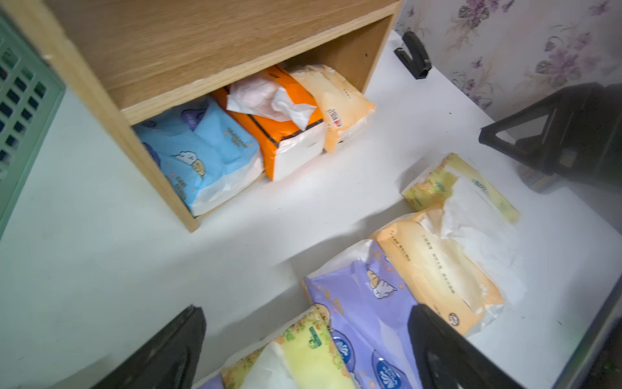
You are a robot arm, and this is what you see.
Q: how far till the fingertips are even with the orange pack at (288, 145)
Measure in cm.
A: About 17.9 cm along the axis.
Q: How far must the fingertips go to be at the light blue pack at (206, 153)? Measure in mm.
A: That's about 204 mm.
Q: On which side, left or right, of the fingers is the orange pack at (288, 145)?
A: Looks like left.
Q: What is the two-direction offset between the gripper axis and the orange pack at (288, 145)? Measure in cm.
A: You'd move 2.1 cm left and 2.1 cm up.
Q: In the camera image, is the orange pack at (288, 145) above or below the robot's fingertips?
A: The orange pack at (288, 145) appears above the robot's fingertips in the camera image.
